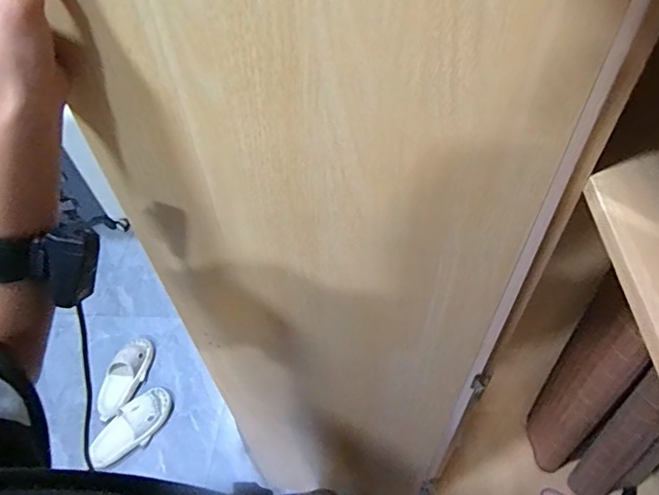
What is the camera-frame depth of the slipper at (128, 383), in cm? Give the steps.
Edge pixels: (150, 340), (99, 418)
True size across the line of sight ≈ 32.1 cm
Size in pixels = sqrt((150 - 99)^2 + (418 - 340)^2) = 93 px
Focal length ≈ 470 px
Depth = focal length * true size / size in pixels = 470 * 32.1 / 93 = 162.2 cm
